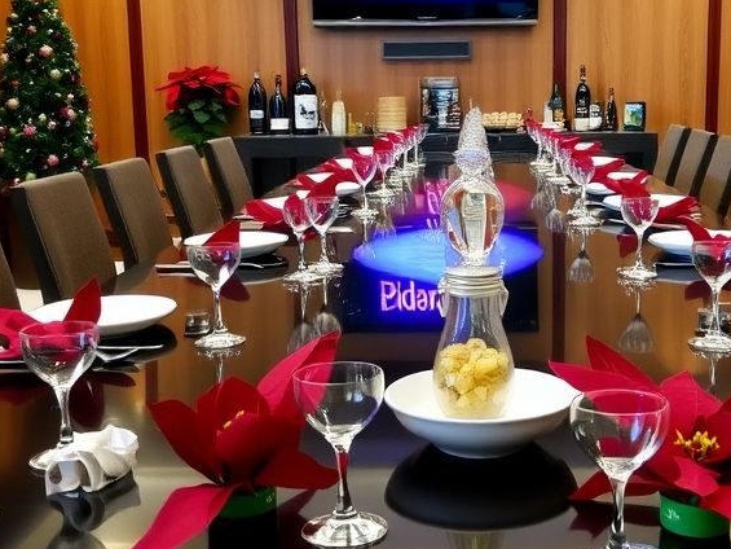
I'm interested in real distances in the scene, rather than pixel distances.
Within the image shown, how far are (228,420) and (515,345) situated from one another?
567 millimetres

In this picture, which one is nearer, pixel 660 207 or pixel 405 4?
pixel 660 207

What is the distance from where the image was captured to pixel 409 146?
4397 mm

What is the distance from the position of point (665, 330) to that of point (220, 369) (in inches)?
26.8

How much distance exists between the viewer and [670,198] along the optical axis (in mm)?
2931

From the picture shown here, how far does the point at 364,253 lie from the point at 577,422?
149 centimetres

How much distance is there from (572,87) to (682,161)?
6.45 feet

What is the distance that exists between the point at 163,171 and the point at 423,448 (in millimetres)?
2332

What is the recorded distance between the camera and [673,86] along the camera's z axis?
20.6ft

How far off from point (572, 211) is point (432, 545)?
2.07m

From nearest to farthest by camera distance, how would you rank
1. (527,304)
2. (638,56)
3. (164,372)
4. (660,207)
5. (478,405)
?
(478,405), (164,372), (527,304), (660,207), (638,56)

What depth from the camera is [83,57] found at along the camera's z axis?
6.60 meters

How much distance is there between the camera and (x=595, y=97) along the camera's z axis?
249 inches

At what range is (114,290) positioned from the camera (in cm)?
196

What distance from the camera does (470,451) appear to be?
1045 millimetres

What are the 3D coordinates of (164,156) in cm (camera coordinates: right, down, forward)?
(-63, -38, 326)

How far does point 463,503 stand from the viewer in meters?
0.95

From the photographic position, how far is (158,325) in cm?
168

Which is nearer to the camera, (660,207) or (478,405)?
(478,405)

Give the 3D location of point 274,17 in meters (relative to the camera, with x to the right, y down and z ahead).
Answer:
(-0.58, -1.66, 6.47)

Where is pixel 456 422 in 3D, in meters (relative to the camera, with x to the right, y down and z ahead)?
(0.09, 0.15, 1.01)

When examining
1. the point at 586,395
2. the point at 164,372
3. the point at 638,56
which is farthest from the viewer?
the point at 638,56

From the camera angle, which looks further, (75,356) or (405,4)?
(405,4)
